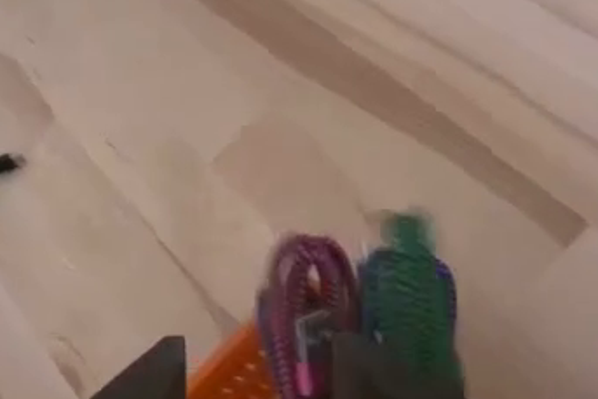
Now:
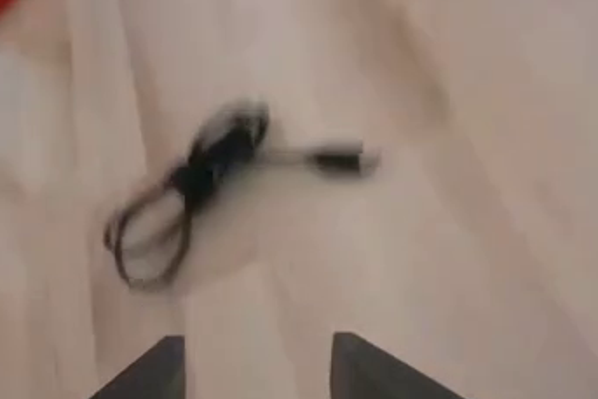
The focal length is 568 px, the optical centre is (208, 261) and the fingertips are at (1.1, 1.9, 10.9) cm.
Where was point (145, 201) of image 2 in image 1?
out of view
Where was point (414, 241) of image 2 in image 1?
[57, 198]
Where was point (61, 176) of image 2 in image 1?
out of view
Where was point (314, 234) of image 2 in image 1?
[3, 214]
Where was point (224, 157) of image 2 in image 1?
out of view
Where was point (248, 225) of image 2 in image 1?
out of view
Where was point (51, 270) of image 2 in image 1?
out of view
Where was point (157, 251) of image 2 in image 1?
out of view
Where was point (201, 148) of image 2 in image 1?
out of view
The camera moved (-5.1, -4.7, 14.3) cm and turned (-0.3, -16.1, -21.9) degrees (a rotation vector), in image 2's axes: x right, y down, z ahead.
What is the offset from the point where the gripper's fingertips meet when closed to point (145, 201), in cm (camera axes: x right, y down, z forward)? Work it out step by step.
Match in image 1: out of view, so can't triangulate
Estimated depth ≈ 27.7 cm
Right of the camera = (x - centre x) × depth / focal length = (145 - 208) × 27.7 / 568 = -3.1 cm
Down from the camera = (y - centre y) × depth / focal length = (201 - 261) × 27.7 / 568 = -2.9 cm
Offset = (right, down, depth) - fingertips = (-3.1, -2.9, 27.7) - (1.1, 1.9, 10.9) = (-4.2, -4.8, 16.8) cm
Between the fingers? no
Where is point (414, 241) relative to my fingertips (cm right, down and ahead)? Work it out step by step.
Match in image 1: (57, 198)
Lens distortion: small
Corrected for the turn = (57, 198) rotated by (0.3, 16.1, 21.9) degrees = (250, 176)
Parallax in x = 250 - 414 = -164 px
Pixels from centre = 250 - 208 = 42 px
Depth = (focal length × move right - pixels from centre × move ahead) / parallax = (568 × (-5.1) - 42 × 14.3) / (-164) = (-2896.8 - 600.6) / (-164) = -3497.4 / (-164) = 21.3 cm
Right of the camera = (x - centre x) × depth / focal length = (414 - 208) × 21.3 / 568 = 7.7 cm
Down from the camera = (y - centre y) × depth / focal length = (241 - 261) × 21.3 / 568 = -0.8 cm
Offset = (right, down, depth) - fingertips = (7.7, -0.8, 21.3) - (1.1, 1.9, 10.9) = (6.6, -2.7, 10.4) cm
Between the fingers? no
